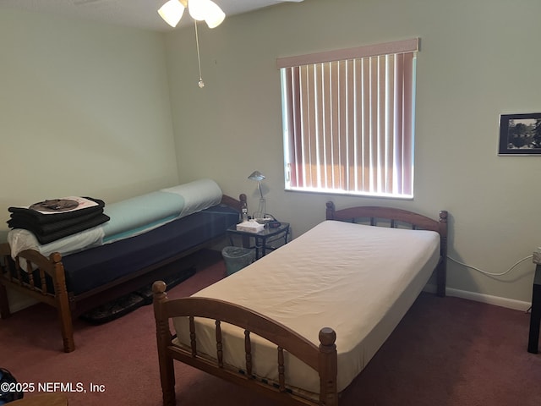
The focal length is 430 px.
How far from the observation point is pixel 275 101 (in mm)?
3908

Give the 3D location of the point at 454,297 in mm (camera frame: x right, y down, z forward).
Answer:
(1444, 741, 3367)

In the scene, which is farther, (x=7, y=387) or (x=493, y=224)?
(x=493, y=224)

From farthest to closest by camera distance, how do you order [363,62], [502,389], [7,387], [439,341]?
[363,62] > [439,341] > [502,389] > [7,387]

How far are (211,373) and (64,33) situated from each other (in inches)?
122

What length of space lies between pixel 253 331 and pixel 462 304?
2091 millimetres

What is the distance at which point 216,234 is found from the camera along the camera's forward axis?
4.09 m

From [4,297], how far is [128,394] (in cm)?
161

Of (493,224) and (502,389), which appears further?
(493,224)

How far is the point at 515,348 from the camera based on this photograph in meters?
2.66

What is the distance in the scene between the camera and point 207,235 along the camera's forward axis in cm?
397

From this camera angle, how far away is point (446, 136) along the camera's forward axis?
10.4 ft

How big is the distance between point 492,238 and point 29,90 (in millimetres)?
3745

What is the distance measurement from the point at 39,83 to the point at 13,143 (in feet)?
1.76

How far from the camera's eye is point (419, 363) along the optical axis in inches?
101

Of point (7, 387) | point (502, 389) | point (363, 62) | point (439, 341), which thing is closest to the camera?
point (7, 387)

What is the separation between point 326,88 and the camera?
3605mm

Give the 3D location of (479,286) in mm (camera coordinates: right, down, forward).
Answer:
(1595, 635, 3268)

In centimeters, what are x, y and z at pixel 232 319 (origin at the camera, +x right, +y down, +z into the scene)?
(-17, 52, 192)

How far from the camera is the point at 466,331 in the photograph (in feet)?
9.45

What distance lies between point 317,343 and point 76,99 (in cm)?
308

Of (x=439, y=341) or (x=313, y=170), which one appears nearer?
(x=439, y=341)

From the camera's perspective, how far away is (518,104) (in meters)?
2.87
